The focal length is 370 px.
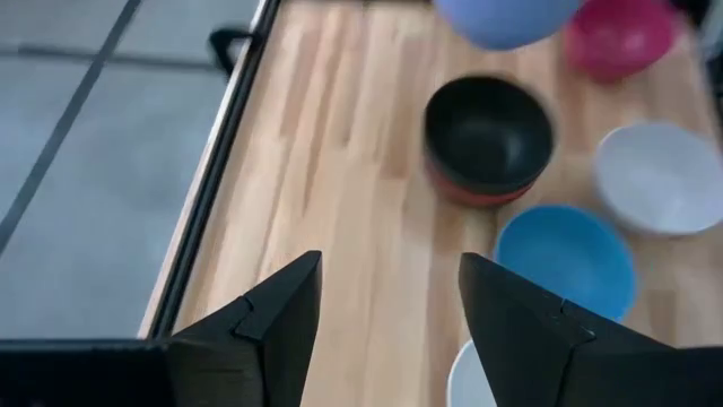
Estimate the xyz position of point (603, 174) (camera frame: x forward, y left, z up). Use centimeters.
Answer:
(48.5, -32.1, 4.3)

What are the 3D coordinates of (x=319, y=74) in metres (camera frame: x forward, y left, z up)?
(0.635, 0.078, 0.231)

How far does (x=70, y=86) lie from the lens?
1834mm

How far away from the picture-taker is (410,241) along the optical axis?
1.649ft

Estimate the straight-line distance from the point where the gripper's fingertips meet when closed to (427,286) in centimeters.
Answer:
38.4

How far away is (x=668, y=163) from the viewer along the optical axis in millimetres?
481

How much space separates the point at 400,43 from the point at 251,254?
0.446m

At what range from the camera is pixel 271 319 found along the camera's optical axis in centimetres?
6.7

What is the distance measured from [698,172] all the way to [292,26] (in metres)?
0.672

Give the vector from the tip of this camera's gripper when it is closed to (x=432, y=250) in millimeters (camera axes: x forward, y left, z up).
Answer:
(386, -82, -40)

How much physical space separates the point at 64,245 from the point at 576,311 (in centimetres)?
188.0

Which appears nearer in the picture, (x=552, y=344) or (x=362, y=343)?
(x=552, y=344)

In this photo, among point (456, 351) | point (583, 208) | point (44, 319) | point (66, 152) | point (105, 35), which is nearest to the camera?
point (456, 351)

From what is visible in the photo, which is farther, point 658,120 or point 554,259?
point 658,120

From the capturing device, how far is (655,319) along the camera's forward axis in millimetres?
445

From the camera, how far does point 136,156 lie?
1631mm

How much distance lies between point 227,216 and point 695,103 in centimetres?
74.1

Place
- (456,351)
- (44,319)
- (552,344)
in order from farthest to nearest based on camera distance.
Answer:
(44,319) → (456,351) → (552,344)

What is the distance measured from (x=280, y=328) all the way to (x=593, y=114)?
0.648 m

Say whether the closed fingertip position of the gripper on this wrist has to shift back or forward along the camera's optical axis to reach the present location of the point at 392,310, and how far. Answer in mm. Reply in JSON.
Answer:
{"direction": "forward", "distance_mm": 358}

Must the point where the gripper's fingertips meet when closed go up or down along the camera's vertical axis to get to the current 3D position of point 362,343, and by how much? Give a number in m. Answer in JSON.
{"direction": "down", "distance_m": 0.150}

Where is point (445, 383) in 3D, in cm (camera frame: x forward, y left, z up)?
(42.9, -9.6, -20.8)

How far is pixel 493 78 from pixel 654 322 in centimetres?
35.8

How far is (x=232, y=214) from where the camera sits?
535mm

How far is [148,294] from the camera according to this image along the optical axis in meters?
1.363

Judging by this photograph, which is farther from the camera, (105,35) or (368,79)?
(105,35)

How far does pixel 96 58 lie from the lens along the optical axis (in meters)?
1.911
